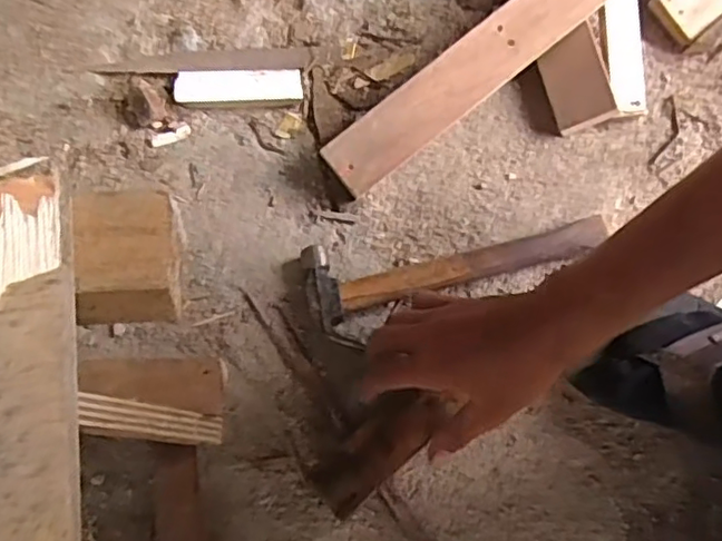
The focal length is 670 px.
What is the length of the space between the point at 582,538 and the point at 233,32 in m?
0.51

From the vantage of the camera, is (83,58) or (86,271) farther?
(83,58)

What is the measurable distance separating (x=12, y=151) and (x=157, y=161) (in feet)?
0.43

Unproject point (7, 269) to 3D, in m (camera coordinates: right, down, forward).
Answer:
(-0.118, 0.000, 0.225)

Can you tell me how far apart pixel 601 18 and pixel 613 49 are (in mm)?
40

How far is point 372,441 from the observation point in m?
0.49

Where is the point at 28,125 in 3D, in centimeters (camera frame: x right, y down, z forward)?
(-29.7, -13.0, 59.9)

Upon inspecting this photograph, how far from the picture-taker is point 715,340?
1.608ft

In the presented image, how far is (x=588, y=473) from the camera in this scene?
505mm

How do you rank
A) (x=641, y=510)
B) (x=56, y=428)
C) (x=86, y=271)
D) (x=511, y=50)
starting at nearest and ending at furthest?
1. (x=56, y=428)
2. (x=86, y=271)
3. (x=641, y=510)
4. (x=511, y=50)

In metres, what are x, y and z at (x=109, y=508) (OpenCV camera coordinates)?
(-0.191, 0.181, 0.510)

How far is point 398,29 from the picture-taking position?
2.037ft

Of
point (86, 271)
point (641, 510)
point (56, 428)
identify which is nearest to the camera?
point (56, 428)

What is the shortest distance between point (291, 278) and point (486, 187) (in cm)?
18.6

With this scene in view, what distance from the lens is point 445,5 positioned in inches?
24.51

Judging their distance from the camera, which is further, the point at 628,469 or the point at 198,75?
the point at 198,75

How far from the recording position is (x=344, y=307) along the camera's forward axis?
0.53 meters

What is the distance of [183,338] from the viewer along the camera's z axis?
543mm

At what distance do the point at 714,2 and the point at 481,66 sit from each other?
23.6 cm

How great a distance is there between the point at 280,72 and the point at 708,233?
38.2 centimetres

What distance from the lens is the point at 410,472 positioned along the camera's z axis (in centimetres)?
51.4

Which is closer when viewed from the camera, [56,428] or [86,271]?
[56,428]

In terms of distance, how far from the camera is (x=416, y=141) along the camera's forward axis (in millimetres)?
562
